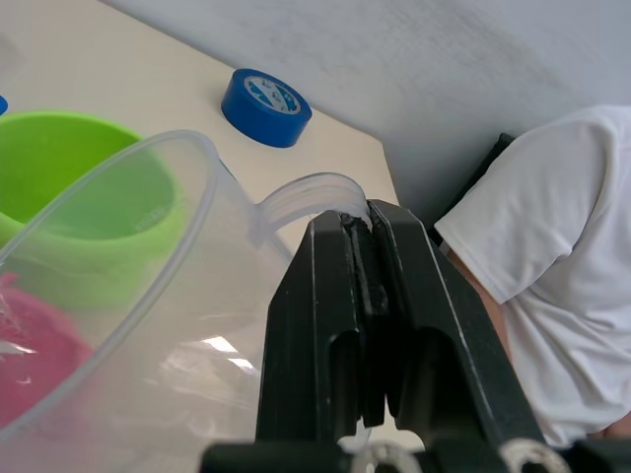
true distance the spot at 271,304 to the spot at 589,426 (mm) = 786
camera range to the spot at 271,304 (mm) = 64
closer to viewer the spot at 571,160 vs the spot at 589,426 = spot at 571,160
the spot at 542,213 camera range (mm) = 530
